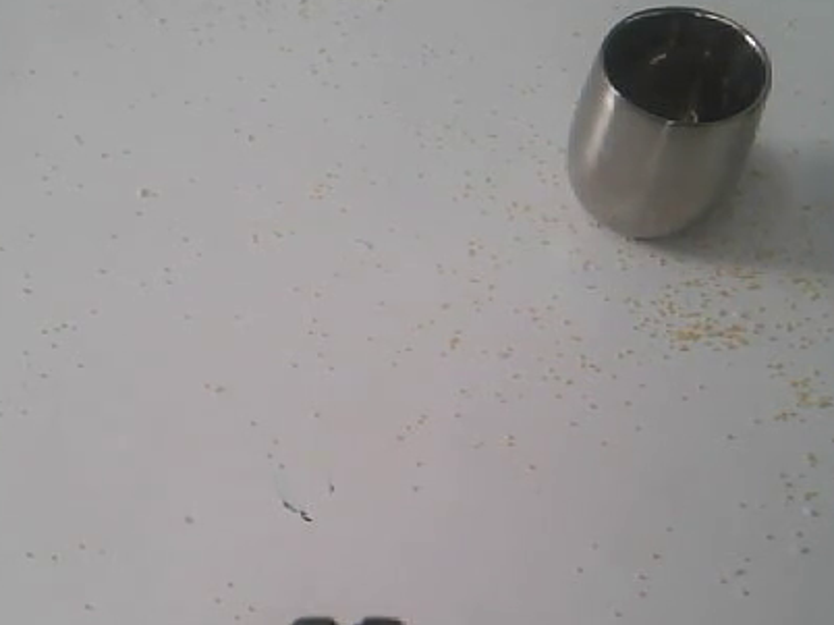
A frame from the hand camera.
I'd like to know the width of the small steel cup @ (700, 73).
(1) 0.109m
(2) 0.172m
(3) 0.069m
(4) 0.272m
3
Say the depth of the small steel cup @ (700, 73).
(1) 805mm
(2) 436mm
2
